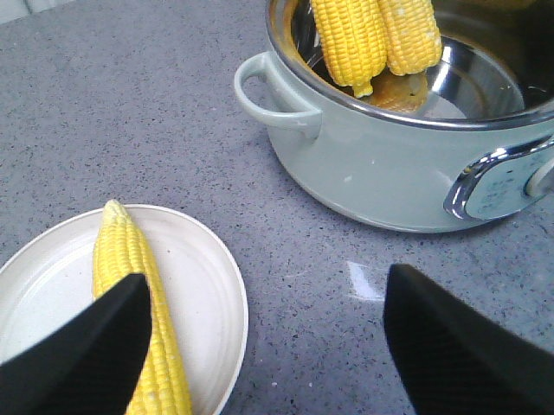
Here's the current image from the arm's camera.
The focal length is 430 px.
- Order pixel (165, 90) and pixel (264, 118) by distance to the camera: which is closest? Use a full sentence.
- In this photo, of pixel (165, 90) and pixel (264, 118), the one closer to the camera is pixel (264, 118).
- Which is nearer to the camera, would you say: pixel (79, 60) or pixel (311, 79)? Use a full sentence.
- The nearer to the camera, of pixel (79, 60) and pixel (311, 79), is pixel (311, 79).
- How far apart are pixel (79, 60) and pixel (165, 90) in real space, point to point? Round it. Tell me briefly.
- Pixel (79, 60) and pixel (165, 90) are 0.13 meters apart.
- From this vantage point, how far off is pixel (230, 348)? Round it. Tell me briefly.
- The camera is separated from pixel (230, 348) by 0.29 meters.
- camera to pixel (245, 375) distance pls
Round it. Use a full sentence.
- In this image, the depth of pixel (245, 375) is roughly 0.30 meters.
